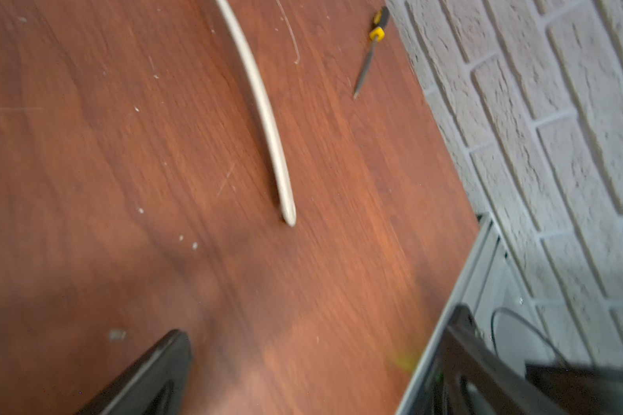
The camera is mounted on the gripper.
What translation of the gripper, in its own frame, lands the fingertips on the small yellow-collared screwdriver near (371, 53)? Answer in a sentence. That's 6.1 centimetres to the right, 7.7 centimetres up and 27.0 centimetres forward.
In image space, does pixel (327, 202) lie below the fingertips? No.
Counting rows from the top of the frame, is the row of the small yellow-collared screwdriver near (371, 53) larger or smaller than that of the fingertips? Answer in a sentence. The row number is smaller for the small yellow-collared screwdriver near (371, 53).
